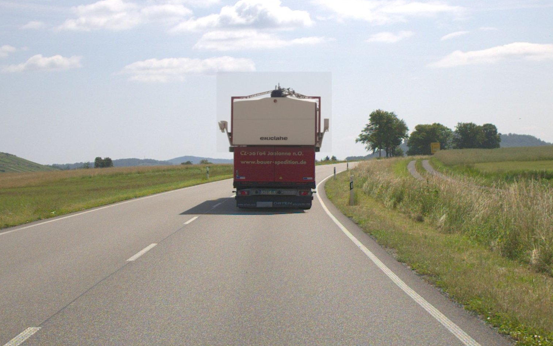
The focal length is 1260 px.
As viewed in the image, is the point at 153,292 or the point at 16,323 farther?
the point at 153,292

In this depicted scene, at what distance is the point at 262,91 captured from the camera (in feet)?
125

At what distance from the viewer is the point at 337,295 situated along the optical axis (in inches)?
572

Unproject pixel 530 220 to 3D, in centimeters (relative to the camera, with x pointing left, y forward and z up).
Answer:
(-426, 2115, -80)

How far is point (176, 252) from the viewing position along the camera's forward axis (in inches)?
815

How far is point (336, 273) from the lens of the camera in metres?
17.5

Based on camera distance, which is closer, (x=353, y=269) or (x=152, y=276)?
(x=152, y=276)

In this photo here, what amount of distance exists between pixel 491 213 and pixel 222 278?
11751mm

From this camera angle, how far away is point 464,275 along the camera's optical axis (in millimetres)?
16546

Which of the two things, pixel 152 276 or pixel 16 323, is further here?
pixel 152 276

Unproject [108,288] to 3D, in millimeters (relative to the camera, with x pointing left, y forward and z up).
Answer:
(2005, 14952, -1371)

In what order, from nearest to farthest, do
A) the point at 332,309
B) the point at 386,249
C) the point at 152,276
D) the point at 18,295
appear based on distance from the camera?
1. the point at 332,309
2. the point at 18,295
3. the point at 152,276
4. the point at 386,249

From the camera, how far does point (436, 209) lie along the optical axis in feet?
111

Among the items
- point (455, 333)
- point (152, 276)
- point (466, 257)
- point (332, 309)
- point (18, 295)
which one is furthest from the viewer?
point (466, 257)

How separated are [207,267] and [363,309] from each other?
17.1 ft

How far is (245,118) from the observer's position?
126 ft

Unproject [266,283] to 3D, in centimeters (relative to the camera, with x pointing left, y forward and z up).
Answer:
(13, 1585, -138)

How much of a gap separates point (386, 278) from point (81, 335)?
21.3 feet

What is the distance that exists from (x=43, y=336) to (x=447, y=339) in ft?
11.5

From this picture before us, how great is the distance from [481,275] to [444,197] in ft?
58.3

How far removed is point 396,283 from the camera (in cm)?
1594

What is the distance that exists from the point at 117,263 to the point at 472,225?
34.9ft

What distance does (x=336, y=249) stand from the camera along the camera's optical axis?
72.7ft
